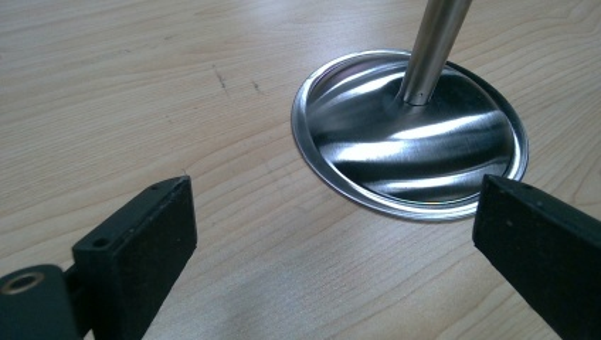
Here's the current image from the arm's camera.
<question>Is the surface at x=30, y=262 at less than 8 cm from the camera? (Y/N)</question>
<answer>N</answer>
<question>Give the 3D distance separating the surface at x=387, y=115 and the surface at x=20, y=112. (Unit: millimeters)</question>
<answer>244 mm</answer>
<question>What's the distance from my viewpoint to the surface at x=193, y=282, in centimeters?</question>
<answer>14.4 cm</answer>
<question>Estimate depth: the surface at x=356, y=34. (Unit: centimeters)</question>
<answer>25.8 cm</answer>
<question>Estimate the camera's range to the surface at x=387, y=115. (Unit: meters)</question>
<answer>0.191 m</answer>
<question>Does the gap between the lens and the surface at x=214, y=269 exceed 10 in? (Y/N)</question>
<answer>N</answer>
